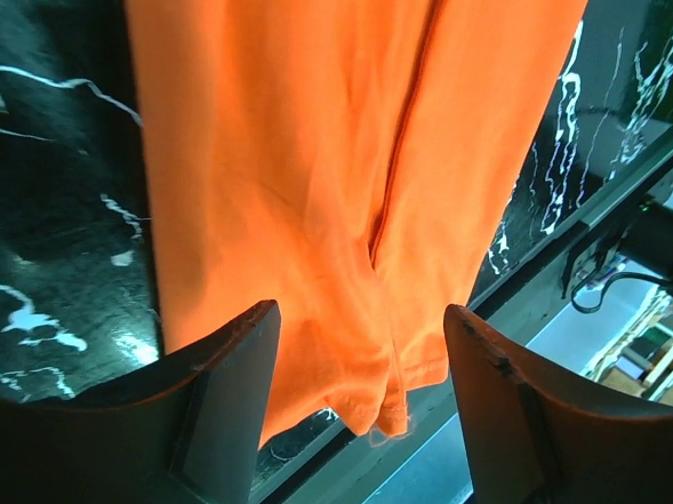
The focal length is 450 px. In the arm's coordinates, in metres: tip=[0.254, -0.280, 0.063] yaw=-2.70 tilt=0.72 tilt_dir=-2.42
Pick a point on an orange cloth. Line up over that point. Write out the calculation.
Orange cloth: at (341, 125)
Spot straight below the gripper: (289, 249)
Gap right in the picture ≈ 0.026 m
Gap up in the picture ≈ 0.045 m
Picture right, in the arm's axes = (cos(yaw), sin(yaw)) = (cos(-2.70), sin(-2.70)) = (-0.904, -0.427)
Picture up, in the arm's axes = (-sin(yaw), cos(yaw)) = (0.427, -0.904)
Move = gap right · picture right + gap up · picture up = 0.026 · (-0.904, -0.427) + 0.045 · (0.427, -0.904) = (-0.004, -0.052) m
Target = tip + move = (0.254, -0.280) + (-0.004, -0.052) = (0.250, -0.332) m
Length of the move = √((-0.004)² + (-0.052)²) = 0.052 m
Lined up to begin with (within 0.02 m)? 0.052 ≥ 0.02, so no
